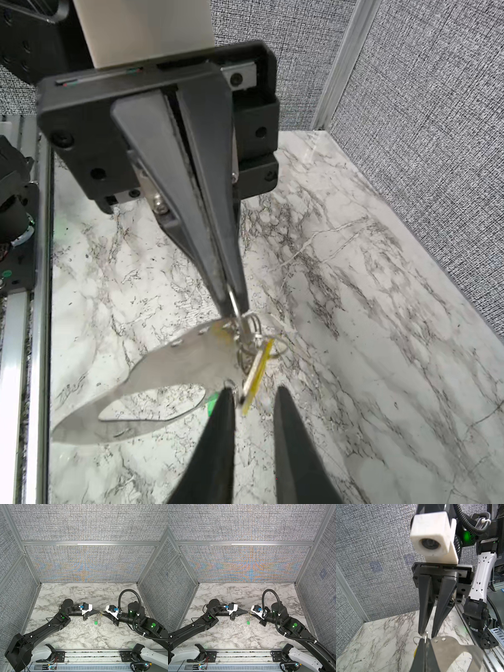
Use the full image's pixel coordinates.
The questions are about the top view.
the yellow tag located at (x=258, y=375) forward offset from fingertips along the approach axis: 0.7 centimetres
